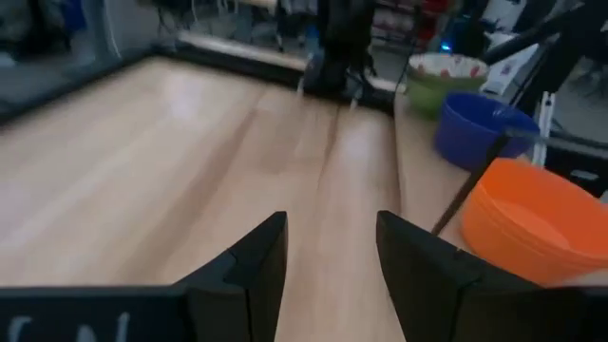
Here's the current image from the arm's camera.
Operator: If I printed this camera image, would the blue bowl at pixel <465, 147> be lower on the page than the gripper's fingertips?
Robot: No.
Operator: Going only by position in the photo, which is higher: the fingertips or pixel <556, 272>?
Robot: In the photo, the fingertips appear higher than pixel <556, 272>.
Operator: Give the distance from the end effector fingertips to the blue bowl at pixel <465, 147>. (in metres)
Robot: Looks like 0.327m.
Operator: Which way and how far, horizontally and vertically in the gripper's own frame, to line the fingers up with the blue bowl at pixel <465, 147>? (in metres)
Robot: Move 0.184m right and 0.042m down.
